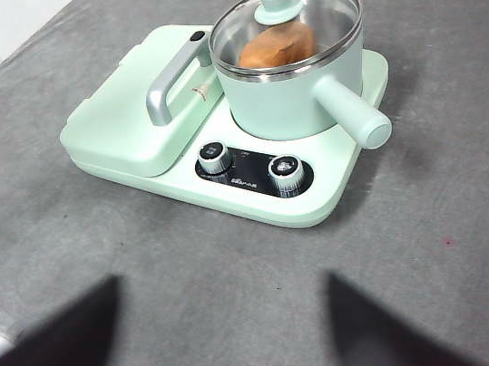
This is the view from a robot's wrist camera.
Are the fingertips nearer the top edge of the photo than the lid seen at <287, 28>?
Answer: No.
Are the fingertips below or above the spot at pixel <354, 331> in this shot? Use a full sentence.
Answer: The fingertips appear above the spot at pixel <354, 331> in the shot.
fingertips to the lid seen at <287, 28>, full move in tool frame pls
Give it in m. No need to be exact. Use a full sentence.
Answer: The move that takes the tool tip to the lid seen at <287, 28>, in its own frame, is 0.07 m to the right, 0.07 m up and 0.35 m forward.
